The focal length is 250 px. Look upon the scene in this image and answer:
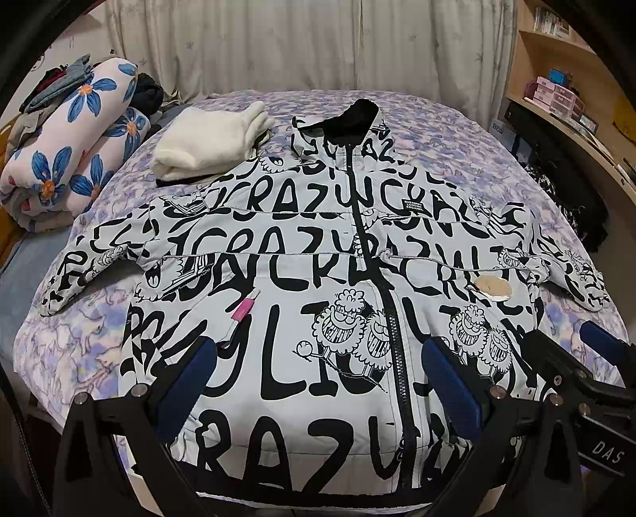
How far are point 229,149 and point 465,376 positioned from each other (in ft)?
1.80

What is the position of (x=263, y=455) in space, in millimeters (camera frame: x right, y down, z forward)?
(-46, 161, 165)

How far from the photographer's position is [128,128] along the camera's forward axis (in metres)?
0.60

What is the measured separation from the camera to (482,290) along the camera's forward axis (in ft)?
0.98

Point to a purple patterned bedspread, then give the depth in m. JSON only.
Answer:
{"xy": [437, 135], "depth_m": 0.675}

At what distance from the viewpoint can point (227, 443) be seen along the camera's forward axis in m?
0.17

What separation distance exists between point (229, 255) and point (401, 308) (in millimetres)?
242

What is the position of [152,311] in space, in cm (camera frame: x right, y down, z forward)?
(-22.9, 5.8, 28.3)

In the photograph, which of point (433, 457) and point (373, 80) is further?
point (373, 80)

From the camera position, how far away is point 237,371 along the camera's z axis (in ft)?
0.78

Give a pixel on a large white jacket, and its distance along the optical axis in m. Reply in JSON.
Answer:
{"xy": [302, 275], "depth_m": 0.323}

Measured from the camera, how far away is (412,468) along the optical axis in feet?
0.51

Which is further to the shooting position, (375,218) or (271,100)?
(271,100)

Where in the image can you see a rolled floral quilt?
(72, 143)

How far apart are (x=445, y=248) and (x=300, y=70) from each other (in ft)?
4.25

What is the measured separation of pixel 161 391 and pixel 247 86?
1562 millimetres

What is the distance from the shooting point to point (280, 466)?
160mm

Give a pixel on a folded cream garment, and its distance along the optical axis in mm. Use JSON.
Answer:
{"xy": [207, 139], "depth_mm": 479}

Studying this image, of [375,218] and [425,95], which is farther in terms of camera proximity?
[425,95]

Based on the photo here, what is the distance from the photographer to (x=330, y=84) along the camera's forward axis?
109.8 cm

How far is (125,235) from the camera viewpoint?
0.38 meters
